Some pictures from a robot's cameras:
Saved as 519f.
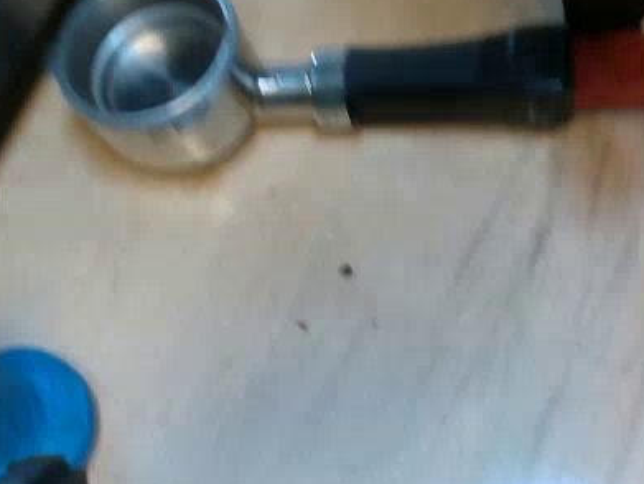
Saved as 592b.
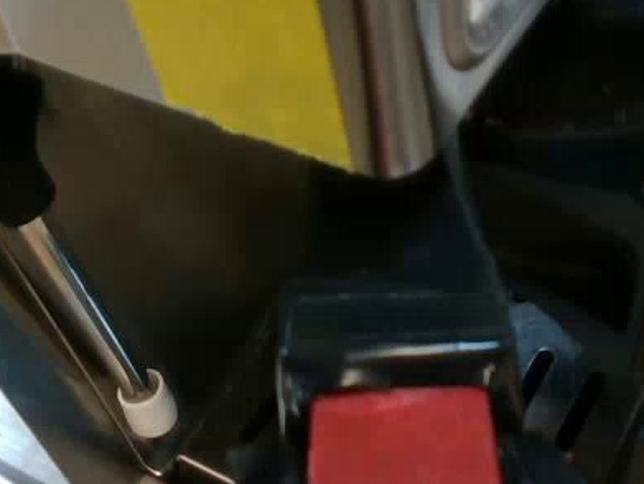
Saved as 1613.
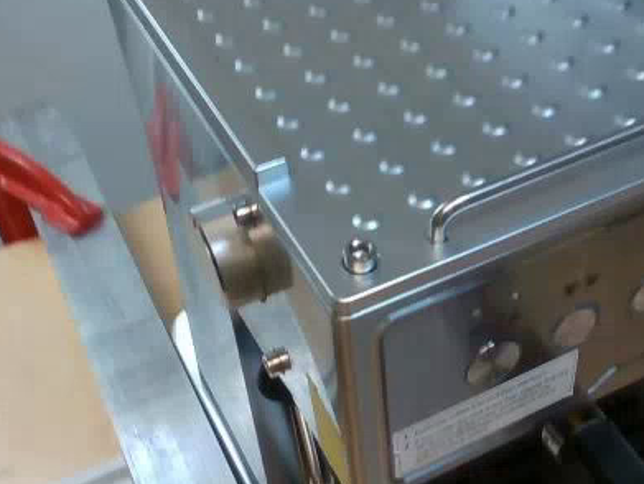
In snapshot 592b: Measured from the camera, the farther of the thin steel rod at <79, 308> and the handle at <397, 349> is the thin steel rod.
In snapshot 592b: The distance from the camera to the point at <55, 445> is 10 inches.
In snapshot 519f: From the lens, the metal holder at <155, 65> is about 14 inches away.
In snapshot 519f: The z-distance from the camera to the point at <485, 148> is 13 inches.
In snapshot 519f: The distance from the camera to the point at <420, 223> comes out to 13 inches.
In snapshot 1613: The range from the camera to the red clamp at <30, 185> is 28 inches.
